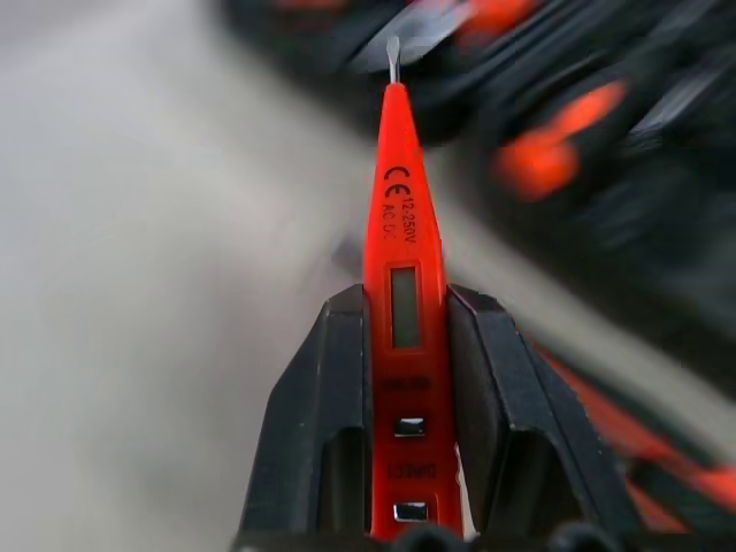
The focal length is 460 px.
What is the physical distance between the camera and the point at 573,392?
0.06 metres

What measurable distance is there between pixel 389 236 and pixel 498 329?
0.093 feet

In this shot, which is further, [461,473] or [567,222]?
[567,222]

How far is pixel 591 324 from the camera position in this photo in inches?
5.44

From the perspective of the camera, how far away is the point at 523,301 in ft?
0.47

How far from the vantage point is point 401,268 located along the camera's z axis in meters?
0.09

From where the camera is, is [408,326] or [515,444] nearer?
[515,444]

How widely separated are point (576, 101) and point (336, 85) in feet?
0.28

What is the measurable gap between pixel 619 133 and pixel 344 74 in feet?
0.32

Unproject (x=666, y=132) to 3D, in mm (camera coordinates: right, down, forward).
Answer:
(101, -49, 152)

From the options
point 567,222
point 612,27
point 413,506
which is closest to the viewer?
point 413,506

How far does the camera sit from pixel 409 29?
17.0cm

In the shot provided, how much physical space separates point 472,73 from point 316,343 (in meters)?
0.13

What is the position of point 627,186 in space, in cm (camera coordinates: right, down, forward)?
(8.2, -2.9, 14.3)

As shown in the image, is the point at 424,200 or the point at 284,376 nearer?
the point at 284,376

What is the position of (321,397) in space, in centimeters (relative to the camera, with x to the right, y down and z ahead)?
(-0.7, 1.7, 6.2)

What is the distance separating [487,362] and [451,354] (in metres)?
0.02

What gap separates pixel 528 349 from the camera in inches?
2.73

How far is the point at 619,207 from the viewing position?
0.14 metres

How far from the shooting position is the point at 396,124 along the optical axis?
0.10 meters

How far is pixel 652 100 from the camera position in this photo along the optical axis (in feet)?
0.52

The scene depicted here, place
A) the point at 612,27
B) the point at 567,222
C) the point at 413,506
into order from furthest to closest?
the point at 612,27 > the point at 567,222 > the point at 413,506

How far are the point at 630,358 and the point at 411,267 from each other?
0.09m
